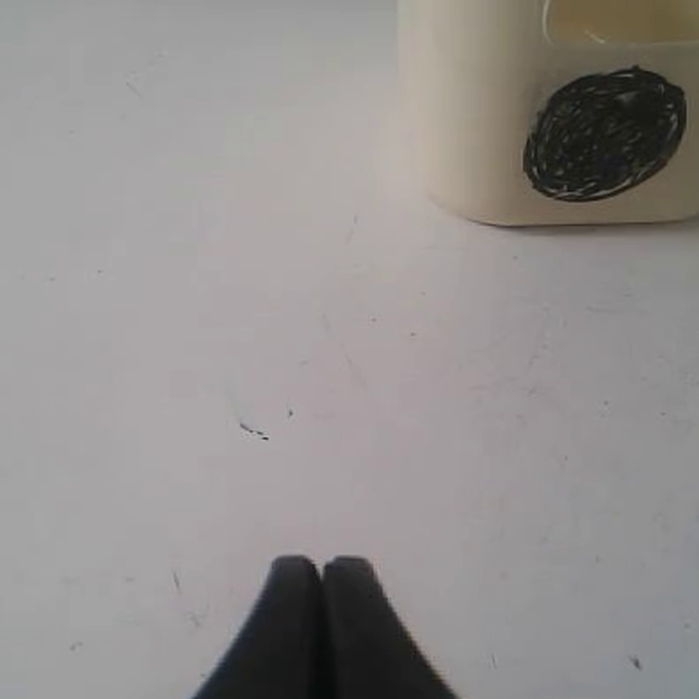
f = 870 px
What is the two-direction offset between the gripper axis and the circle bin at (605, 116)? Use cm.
Right 12.3 cm, up 4.8 cm

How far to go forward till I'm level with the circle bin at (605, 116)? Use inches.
11.4 in

